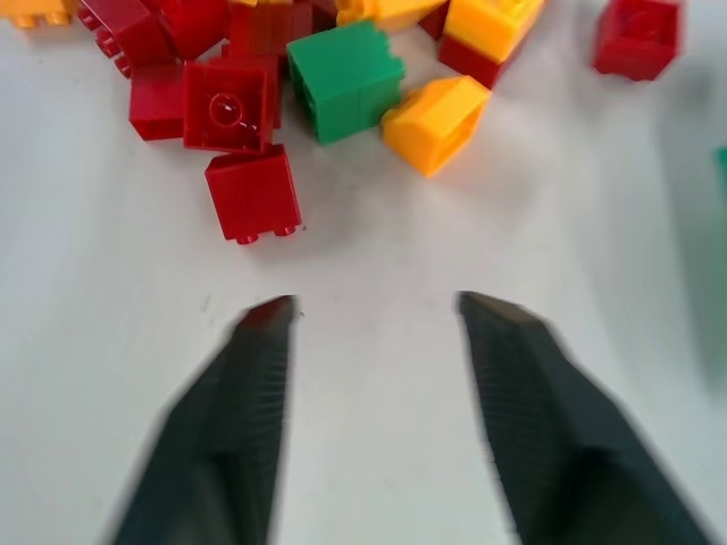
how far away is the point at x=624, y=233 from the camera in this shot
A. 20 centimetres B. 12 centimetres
A

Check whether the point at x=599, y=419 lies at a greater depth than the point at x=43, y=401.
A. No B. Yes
A

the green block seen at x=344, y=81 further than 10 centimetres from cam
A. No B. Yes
B

